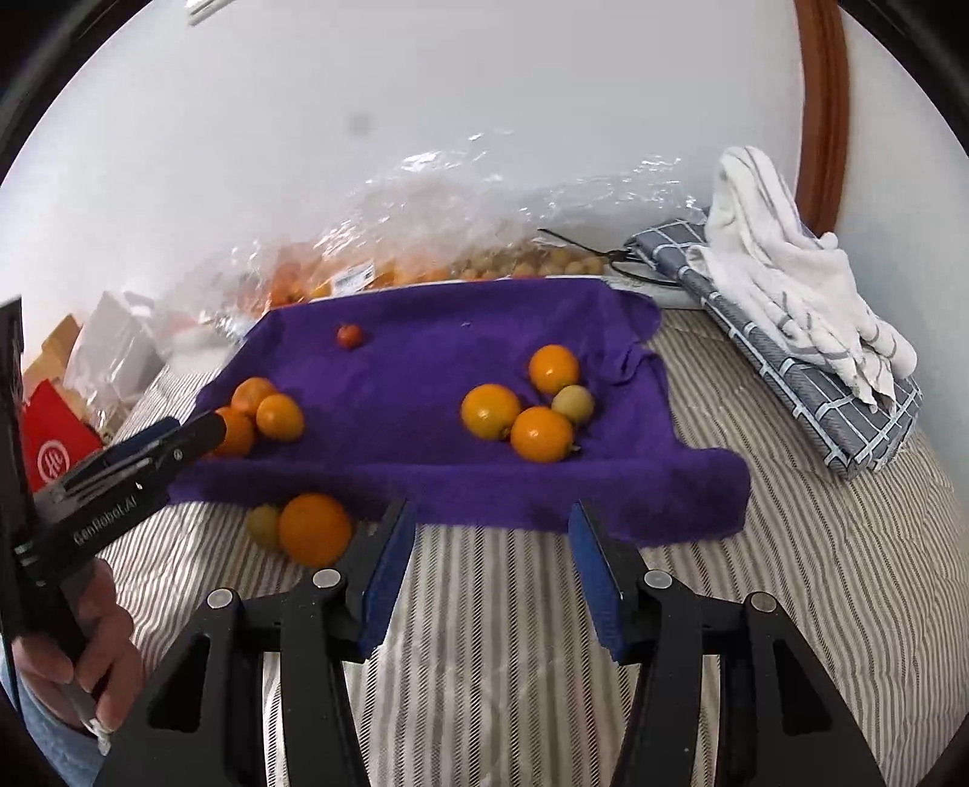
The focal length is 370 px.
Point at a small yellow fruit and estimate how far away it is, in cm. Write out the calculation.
Position in the image: (573, 400)
Endpoints: (559, 392), (591, 415)
Span in the image = √((591 - 559)² + (415 - 392)²) = 39 px
True span ≈ 2.3 cm
Depth = focal length · true span / span in the image = 370 · 2.3 / 39 = 21.8 cm
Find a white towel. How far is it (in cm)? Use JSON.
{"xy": [792, 279], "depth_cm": 20.8}
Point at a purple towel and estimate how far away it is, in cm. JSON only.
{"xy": [385, 435], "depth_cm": 23.4}
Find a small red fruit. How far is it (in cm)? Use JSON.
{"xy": [348, 337], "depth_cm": 30.7}
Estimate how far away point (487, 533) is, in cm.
18.4
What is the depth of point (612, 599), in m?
0.074
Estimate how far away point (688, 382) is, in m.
0.252
